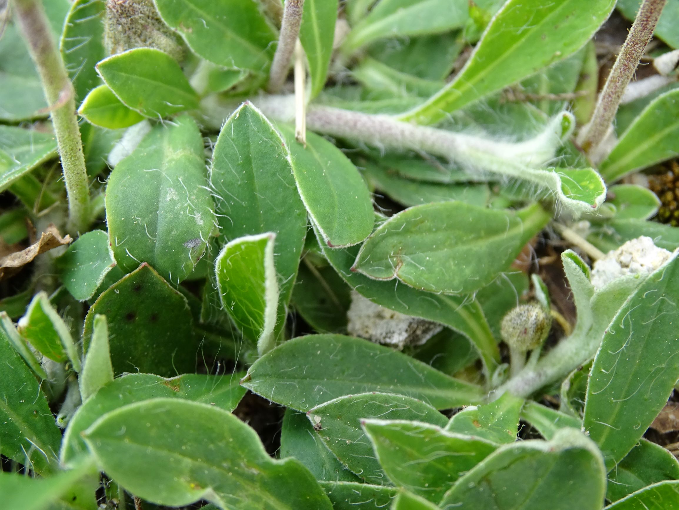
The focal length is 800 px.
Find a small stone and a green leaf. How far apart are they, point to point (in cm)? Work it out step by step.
Small stone: pixel (387, 324), depth ≈ 11.0 cm
Green leaf: pixel (350, 373), depth ≈ 10.0 cm
Gap across the image ≈ 0.7 cm
Depth gap = 11.0 - 10.0 = 1.0 cm
Distance = √(gap across the image² + depth gap²) = √(0.7² + 1.0²) = 1.2 cm
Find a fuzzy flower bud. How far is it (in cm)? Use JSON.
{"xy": [525, 326], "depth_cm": 10.3}
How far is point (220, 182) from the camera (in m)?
0.100
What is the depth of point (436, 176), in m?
0.118
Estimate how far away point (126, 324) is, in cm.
9.7
